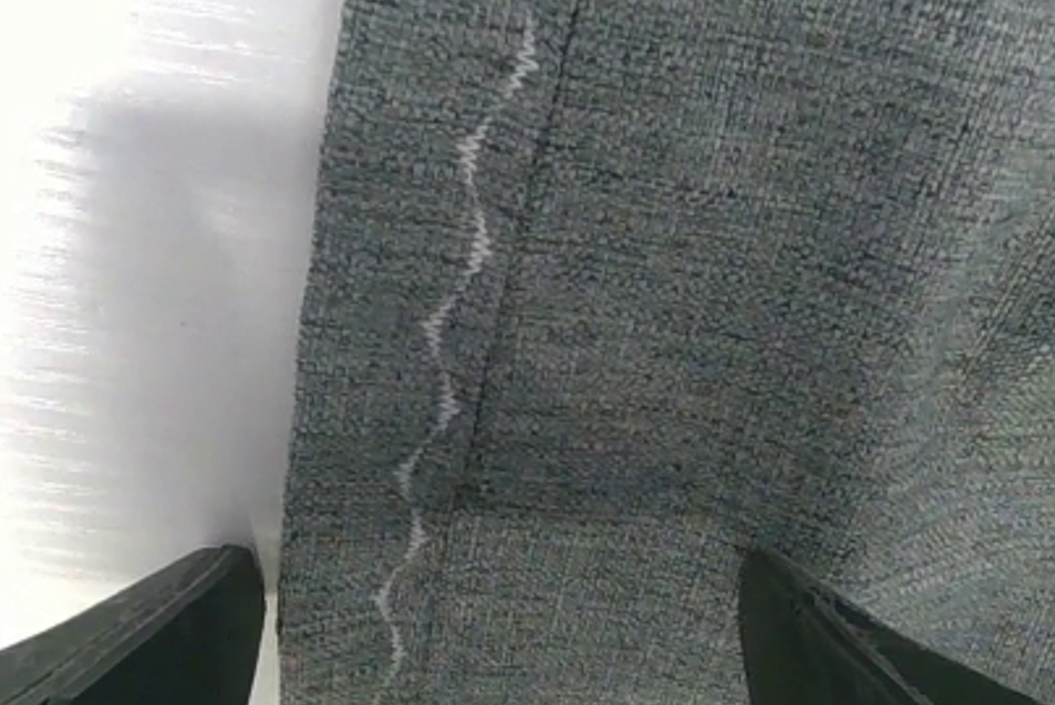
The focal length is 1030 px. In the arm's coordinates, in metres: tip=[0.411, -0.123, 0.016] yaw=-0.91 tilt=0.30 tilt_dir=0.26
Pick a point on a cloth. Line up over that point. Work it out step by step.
Cloth: at (844, 192)
Going straight down, the gripper lands at: (495, 560)
Error right in the image ≈ 0.042 m
Error up in the image ≈ 0.055 m
Image right, in the arm's axes = (cos(yaw), sin(yaw)) = (cos(-0.91), sin(-0.91)) = (0.614, -0.790)
Image up, in the arm's axes = (-sin(yaw), cos(yaw)) = (0.790, 0.614)
Move = error right × image right + error up × image up = 0.042 × (0.614, -0.790) + 0.055 × (0.790, 0.614) = (0.069, 0.001) m
Goal = tip + move = (0.411, -0.123) + (0.069, 0.001) = (0.480, -0.122) m
Distance to move = √(0.069² + 0.001²) = 0.069 m
Lined up to begin with (within 0.02 m)? 0.069 ≥ 0.02, so no
